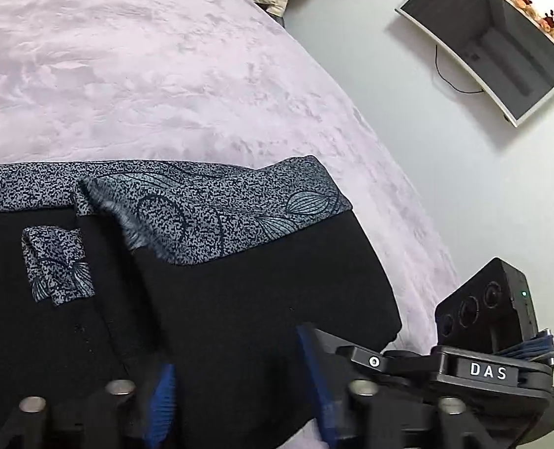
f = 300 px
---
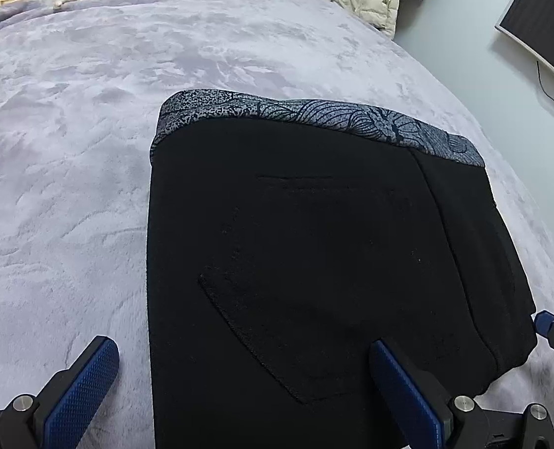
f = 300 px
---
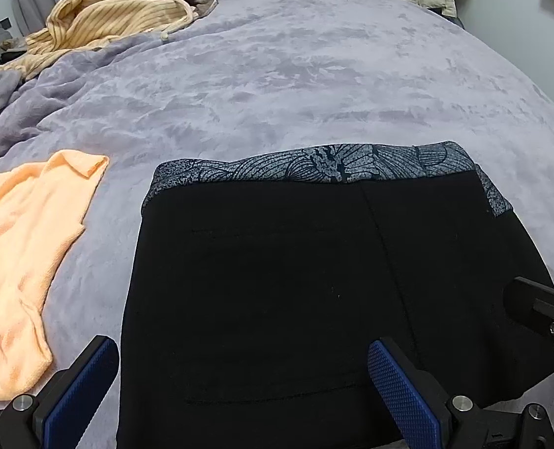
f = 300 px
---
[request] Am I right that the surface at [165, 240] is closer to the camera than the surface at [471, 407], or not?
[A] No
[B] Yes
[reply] A
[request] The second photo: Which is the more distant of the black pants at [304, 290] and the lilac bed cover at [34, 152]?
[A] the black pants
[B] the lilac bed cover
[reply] B
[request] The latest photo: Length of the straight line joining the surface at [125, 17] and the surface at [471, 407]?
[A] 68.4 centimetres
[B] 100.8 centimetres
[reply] B
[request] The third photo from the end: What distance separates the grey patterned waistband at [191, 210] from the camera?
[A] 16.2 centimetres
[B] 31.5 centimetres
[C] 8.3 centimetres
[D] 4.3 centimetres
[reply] A
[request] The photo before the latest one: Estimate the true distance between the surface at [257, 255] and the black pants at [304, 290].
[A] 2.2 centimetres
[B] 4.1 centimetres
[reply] A
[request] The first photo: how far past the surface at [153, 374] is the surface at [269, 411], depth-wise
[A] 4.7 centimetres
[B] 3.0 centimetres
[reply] A
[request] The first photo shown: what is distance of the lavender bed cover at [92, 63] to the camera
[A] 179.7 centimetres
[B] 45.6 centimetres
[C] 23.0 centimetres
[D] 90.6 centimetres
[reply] C
